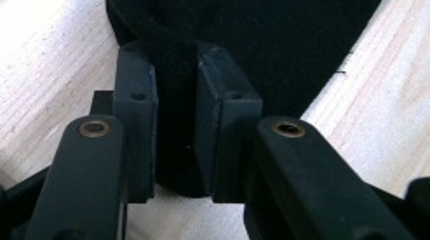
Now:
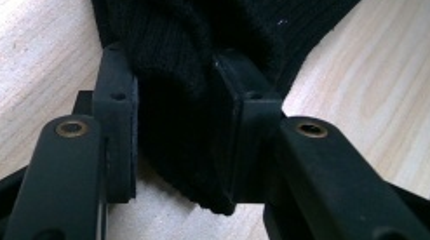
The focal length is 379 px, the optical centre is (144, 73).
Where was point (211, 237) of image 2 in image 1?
[306, 114]
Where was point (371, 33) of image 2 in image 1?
out of view
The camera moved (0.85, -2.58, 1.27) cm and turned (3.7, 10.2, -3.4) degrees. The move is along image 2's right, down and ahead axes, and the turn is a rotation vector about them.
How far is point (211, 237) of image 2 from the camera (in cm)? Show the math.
Match in image 1: (306, 114)
Lens distortion: small
With the camera's turn undone = (306, 114) rotated by (-3.7, -10.2, 3.4) degrees = (229, 143)
Disparity in y = 143 − 237 = -94 px
Pixels from centre = 143 − 73 = 70 px
Depth = (focal length × move down − pixels from centre × move ahead) ÷ disparity = (379 × (-2.58) − 70 × 1.27) ÷ (-94) = (-977.82 − 88.9) ÷ (-94) = -1066.72 ÷ (-94) = 11.3 cm
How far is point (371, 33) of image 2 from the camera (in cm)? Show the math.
Match in image 1: out of view, so can't triangulate
Estimated depth ≈ 16.0 cm
